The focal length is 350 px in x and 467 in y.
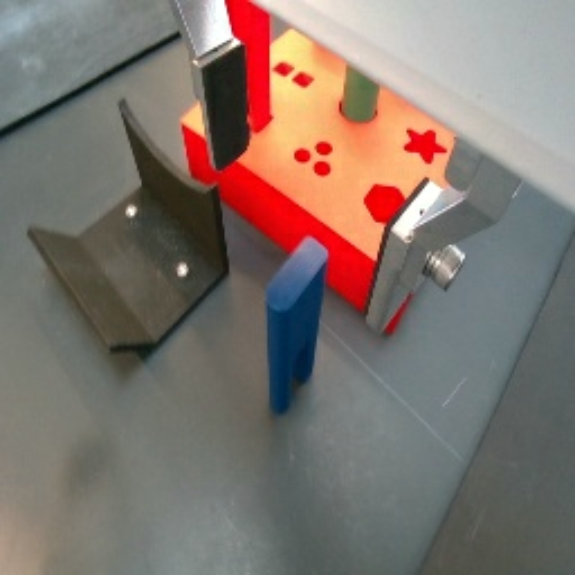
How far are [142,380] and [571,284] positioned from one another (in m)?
0.34

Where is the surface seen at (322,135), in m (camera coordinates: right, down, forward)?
(0.037, -0.100, 0.308)

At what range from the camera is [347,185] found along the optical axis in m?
0.28

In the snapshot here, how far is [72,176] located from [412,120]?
338 millimetres

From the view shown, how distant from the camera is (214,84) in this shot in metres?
0.11

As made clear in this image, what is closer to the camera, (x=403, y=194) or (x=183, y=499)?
(x=183, y=499)

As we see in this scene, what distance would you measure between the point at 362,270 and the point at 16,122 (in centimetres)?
40.6

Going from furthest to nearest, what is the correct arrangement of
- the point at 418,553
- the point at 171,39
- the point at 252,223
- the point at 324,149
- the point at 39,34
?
1. the point at 171,39
2. the point at 39,34
3. the point at 252,223
4. the point at 324,149
5. the point at 418,553

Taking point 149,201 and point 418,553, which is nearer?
point 418,553

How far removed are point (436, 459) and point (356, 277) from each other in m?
0.11

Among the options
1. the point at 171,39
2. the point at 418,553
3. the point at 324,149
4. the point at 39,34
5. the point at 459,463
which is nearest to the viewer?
the point at 418,553

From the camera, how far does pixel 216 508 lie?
22.1cm

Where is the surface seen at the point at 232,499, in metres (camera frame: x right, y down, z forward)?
(-0.031, 0.102, 0.224)

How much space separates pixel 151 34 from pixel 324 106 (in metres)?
0.28

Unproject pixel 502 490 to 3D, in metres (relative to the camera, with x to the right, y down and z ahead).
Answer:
(0.129, 0.089, 0.202)

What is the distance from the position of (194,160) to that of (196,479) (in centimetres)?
21.9

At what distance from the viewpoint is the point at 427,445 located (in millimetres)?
239

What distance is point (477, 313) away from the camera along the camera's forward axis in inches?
11.29

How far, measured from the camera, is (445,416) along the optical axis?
0.815ft

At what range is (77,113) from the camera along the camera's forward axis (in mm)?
408

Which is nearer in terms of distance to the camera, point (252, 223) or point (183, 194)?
point (183, 194)

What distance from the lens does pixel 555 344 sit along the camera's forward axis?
248 millimetres

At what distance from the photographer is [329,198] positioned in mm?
274
